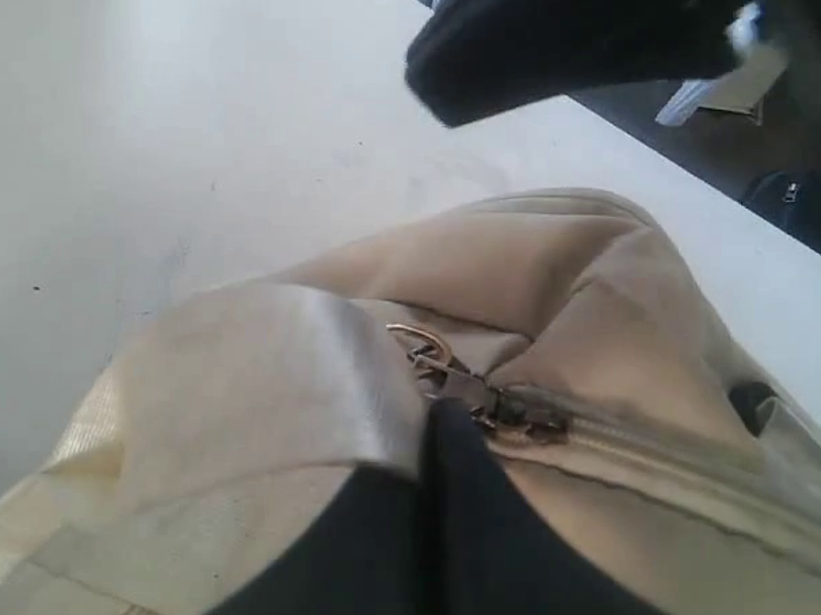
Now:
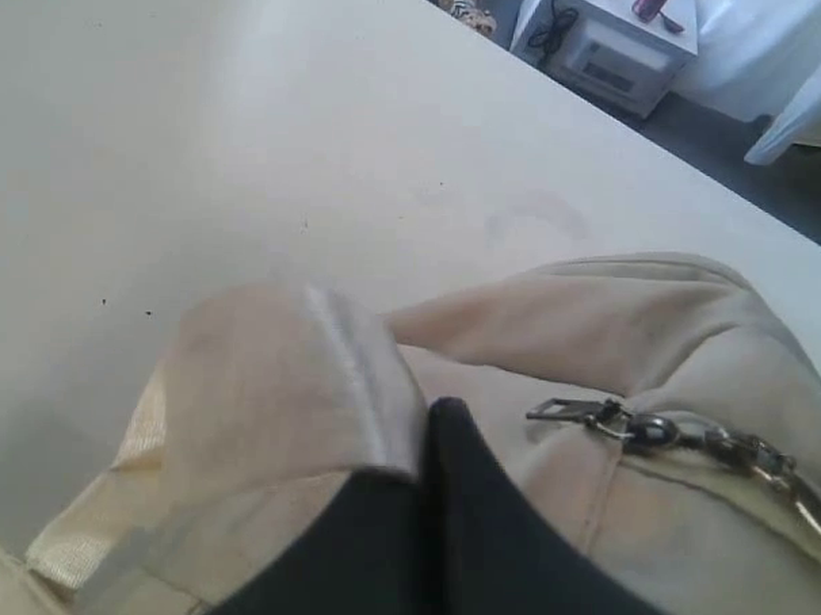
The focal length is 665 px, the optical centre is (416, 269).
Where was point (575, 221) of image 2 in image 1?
[498, 180]
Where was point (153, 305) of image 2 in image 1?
[43, 282]
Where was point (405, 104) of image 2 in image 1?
[319, 61]
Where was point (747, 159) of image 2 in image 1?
[658, 119]
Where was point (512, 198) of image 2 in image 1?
[434, 158]
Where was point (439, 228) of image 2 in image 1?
[359, 190]
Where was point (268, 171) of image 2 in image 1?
[170, 133]
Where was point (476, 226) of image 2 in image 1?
[398, 188]
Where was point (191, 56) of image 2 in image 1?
[77, 8]
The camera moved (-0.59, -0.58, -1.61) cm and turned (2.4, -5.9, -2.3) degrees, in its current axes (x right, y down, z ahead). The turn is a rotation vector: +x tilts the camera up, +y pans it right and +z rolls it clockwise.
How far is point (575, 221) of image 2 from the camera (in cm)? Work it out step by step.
Same point in image 1: (498, 180)
Lens distortion: small
Without the rotation = (498, 180) rotated by (-2.4, 5.9, 2.3) degrees = (571, 212)
Shift in y = 212 - 221 = -9 px, too small to triangulate
Depth by eye ≈ 50.5 cm
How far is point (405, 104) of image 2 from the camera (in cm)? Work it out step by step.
Same point in image 1: (319, 61)
Lens distortion: small
Without the rotation = (319, 61) rotated by (-2.4, 5.9, 2.3) degrees = (397, 91)
Shift in y = 91 - 104 = -13 px
Pixels from centre = 91 - 269 = -178 px
Depth = (focal length · move down - pixels from centre · move ahead) / shift = (665 · (-0.58) - (-178) · (-1.61)) / (-13) = (-385.7 - 286.58) / (-13) = -672.28 / (-13) = 51.7 cm
